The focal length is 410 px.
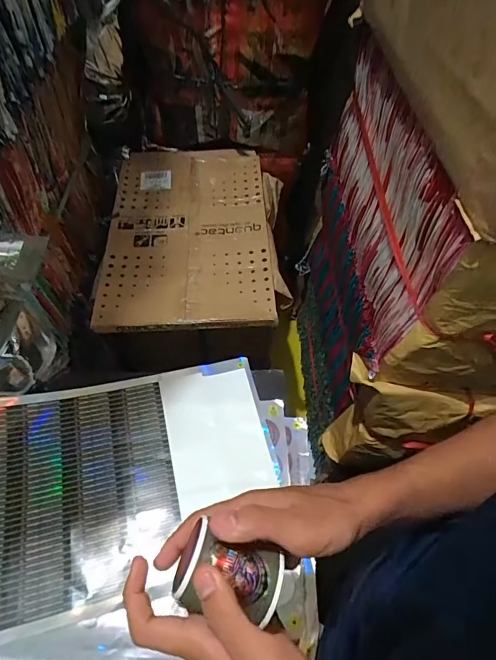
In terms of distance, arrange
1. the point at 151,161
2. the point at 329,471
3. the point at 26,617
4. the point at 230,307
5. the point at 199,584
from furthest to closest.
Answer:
the point at 329,471, the point at 151,161, the point at 230,307, the point at 26,617, the point at 199,584

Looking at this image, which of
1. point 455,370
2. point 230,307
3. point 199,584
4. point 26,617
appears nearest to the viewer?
point 199,584

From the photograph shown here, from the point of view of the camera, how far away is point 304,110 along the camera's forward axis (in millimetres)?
982

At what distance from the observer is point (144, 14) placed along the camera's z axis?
83.0cm

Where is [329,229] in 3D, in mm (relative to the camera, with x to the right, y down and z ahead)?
(237, -292, 1207)

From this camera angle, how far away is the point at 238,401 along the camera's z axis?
70.7 cm

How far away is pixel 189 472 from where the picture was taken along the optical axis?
2.086 ft

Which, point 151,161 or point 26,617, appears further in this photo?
point 151,161

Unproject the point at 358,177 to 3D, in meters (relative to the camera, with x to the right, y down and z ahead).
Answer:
(0.251, -0.346, 0.937)

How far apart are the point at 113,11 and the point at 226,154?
36.4cm

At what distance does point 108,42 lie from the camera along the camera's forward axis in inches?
36.23

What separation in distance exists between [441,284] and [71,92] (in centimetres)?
76.4

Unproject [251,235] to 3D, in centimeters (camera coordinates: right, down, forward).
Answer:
(0.7, -19.6, 85.9)

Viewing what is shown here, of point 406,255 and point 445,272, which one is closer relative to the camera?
point 445,272

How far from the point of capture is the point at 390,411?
30.59 inches

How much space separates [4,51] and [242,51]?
19.52 inches

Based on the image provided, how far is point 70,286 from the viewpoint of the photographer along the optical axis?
82.0 centimetres

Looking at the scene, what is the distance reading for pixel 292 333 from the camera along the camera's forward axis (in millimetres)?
1687

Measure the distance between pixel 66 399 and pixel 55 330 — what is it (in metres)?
0.132

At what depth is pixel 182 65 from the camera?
0.879m

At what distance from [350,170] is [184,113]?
0.425 m

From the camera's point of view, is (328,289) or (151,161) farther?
(328,289)

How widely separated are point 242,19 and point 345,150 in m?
0.385
